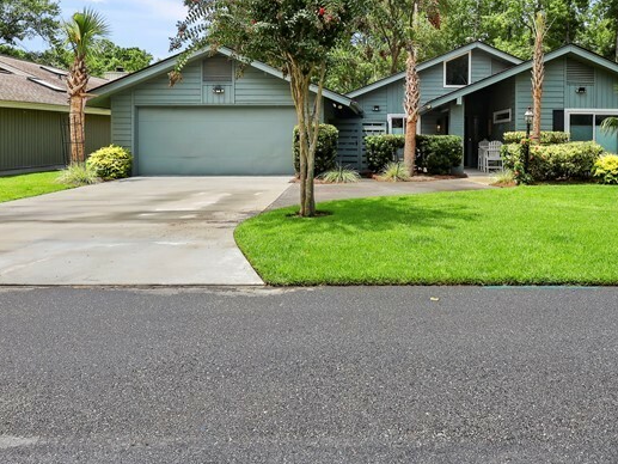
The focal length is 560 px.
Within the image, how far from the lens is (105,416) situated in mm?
3280

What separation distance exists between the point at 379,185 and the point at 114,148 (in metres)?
9.15

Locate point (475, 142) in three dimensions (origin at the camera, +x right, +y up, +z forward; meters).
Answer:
(7.07, 3.78, 22.76)

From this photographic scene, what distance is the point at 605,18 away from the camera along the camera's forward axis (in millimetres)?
28382

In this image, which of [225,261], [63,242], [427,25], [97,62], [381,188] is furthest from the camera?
[97,62]

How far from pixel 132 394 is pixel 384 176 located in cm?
1363

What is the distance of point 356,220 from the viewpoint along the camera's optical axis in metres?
8.76

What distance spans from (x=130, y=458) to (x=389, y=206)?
308 inches

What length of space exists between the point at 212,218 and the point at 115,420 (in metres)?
7.05

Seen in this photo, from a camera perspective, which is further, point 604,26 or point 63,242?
point 604,26

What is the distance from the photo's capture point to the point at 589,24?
28596 millimetres

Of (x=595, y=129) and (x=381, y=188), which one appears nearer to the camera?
(x=381, y=188)

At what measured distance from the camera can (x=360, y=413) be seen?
3101 millimetres

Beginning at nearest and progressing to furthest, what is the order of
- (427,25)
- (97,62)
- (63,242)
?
(63,242)
(427,25)
(97,62)

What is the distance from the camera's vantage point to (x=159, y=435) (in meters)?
3.04

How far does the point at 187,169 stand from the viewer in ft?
64.5

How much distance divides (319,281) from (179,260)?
200 cm

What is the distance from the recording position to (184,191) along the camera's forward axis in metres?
14.6

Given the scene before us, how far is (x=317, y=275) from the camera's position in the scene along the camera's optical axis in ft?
19.1

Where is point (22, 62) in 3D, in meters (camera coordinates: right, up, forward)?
(-13.25, 8.14, 27.99)

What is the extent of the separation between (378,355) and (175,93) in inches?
671

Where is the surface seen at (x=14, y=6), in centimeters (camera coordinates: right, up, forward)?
(-1905, 1505, 3873)

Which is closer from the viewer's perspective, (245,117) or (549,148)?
(549,148)
